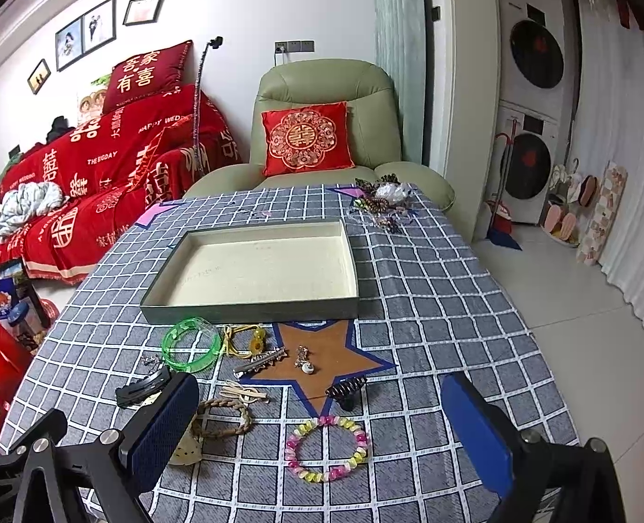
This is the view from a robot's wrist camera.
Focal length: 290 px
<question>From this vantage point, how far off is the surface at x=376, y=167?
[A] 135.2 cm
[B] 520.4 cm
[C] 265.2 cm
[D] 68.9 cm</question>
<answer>[A]</answer>
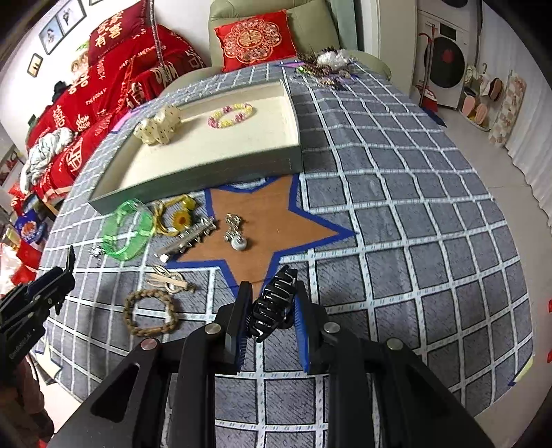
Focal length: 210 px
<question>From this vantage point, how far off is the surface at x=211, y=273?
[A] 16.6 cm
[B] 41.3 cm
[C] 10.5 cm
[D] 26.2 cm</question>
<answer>[A]</answer>
